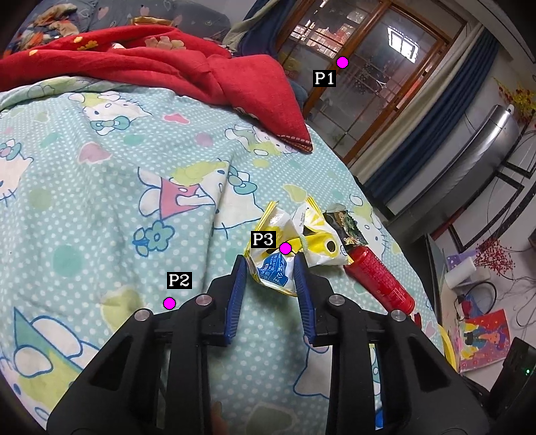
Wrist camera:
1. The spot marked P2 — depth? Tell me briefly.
It's about 86 mm away.
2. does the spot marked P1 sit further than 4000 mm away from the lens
no
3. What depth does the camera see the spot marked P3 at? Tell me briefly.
Roughly 125 mm.
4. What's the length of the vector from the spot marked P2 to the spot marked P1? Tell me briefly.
Approximately 2480 mm.
